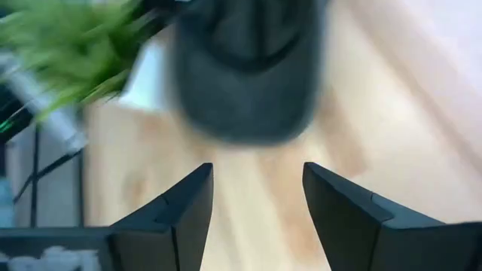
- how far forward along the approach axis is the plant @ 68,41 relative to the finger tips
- 10.8 cm
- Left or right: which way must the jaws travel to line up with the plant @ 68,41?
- left
